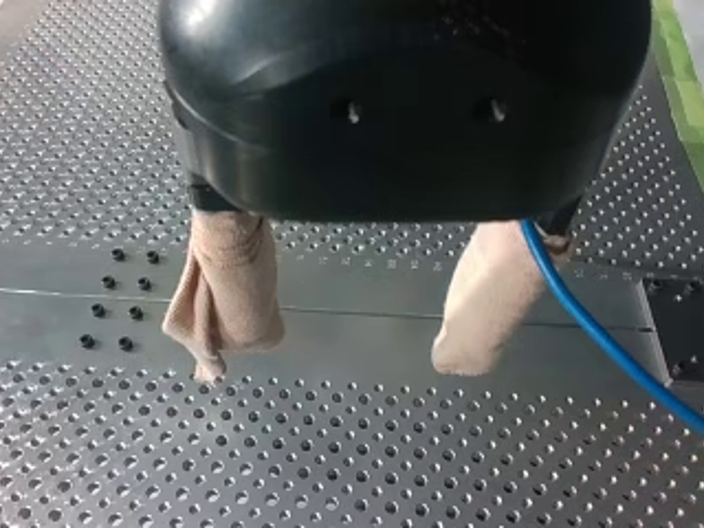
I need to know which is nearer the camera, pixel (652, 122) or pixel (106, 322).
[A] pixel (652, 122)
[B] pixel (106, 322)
[B] pixel (106, 322)

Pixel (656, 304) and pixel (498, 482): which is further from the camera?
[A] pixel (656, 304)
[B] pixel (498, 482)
[A] pixel (656, 304)

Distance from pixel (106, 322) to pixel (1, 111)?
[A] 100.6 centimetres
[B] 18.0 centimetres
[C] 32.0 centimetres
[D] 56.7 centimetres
[C] 32.0 centimetres

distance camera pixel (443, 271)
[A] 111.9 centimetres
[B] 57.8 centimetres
[B] 57.8 centimetres

